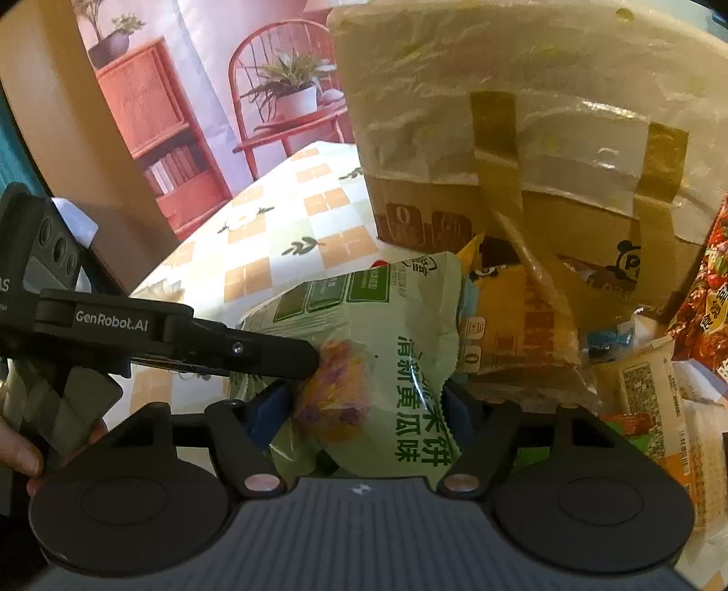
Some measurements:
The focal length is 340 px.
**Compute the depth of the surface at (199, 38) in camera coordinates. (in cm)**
approximately 64.5 cm

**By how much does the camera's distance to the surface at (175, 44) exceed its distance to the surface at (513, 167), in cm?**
approximately 42.3 cm

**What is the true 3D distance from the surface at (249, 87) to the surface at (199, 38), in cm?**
approximately 22.8 cm

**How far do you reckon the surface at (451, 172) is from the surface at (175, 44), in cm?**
approximately 91.9 cm

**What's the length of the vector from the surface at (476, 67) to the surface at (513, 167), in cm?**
approximately 6.9 cm

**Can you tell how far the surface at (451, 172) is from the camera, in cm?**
approximately 22.5 cm

